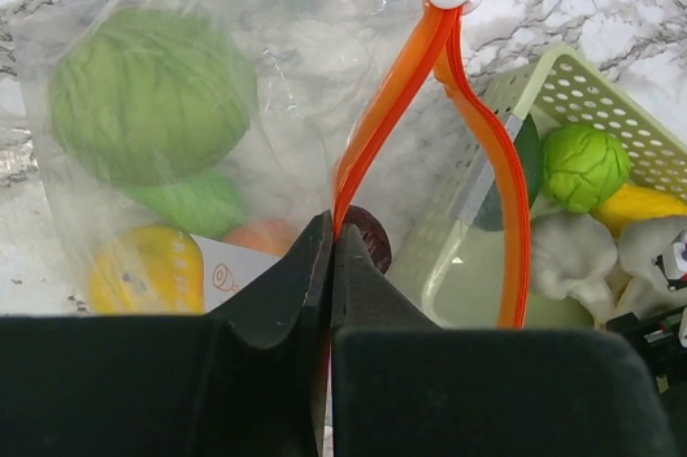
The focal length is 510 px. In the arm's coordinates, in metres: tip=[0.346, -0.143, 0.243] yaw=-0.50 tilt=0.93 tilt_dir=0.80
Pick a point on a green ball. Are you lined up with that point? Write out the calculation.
Green ball: at (586, 160)
Where the gripper would land, going straight down: (237, 202)
Gap right in the picture ≈ 0.254 m
Gap up in the picture ≈ 0.030 m
Picture right, in the arm's axes = (cos(yaw), sin(yaw)) = (cos(-0.50), sin(-0.50)) = (0.878, -0.479)
Picture up, in the arm's axes = (-sin(yaw), cos(yaw)) = (0.479, 0.878)
Move = gap right × picture right + gap up × picture up = 0.254 × (0.878, -0.479) + 0.030 × (0.479, 0.878) = (0.237, -0.095) m
Target = tip + move = (0.346, -0.143) + (0.237, -0.095) = (0.583, -0.238) m
Length of the move = √(0.237² + (-0.095)²) = 0.255 m
Lined up (within 0.02 m)? 0.255 ≥ 0.02, so no
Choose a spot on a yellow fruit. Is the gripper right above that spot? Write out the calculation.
Yellow fruit: at (149, 270)
Where the gripper would land, going straight down: (237, 202)
Gap right in the picture ≈ -0.057 m
Gap up in the picture ≈ -0.037 m
Picture right, in the arm's axes = (cos(yaw), sin(yaw)) = (cos(-0.50), sin(-0.50)) = (0.878, -0.479)
Picture up, in the arm's axes = (-sin(yaw), cos(yaw)) = (0.479, 0.878)
Move = gap right × picture right + gap up × picture up = -0.057 × (0.878, -0.479) + (-0.037) × (0.479, 0.878) = (-0.068, -0.005) m
Target = tip + move = (0.346, -0.143) + (-0.068, -0.005) = (0.278, -0.148) m
Length of the move = √((-0.068)² + (-0.005)²) = 0.068 m
Lined up (within 0.02 m)? 0.068 ≥ 0.02, so no
